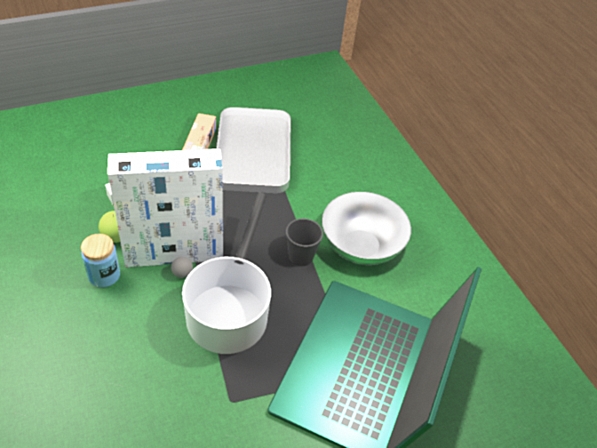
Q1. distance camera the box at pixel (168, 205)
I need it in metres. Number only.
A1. 1.27

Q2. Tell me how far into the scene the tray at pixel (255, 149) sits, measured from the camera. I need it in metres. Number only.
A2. 1.67

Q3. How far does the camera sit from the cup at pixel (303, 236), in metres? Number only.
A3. 1.45

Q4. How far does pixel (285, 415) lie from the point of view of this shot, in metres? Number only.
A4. 1.19

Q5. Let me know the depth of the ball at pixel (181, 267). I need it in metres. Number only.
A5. 1.36

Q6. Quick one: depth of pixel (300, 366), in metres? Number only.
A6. 1.26

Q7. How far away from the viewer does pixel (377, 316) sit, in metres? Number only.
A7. 1.35

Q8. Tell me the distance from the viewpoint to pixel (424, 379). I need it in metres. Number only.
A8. 1.15

